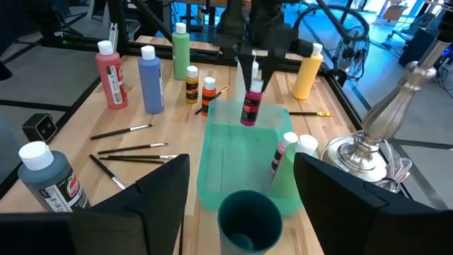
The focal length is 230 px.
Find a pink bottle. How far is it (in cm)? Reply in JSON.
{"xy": [107, 57], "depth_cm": 49.2}
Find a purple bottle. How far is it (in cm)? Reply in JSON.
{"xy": [148, 61], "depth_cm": 49.2}
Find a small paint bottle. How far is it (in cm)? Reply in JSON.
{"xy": [253, 95], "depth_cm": 44.2}
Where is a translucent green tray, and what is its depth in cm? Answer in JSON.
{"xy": [239, 146], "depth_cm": 52.8}
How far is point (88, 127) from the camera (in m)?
0.516
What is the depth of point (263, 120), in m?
0.567
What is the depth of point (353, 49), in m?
2.424
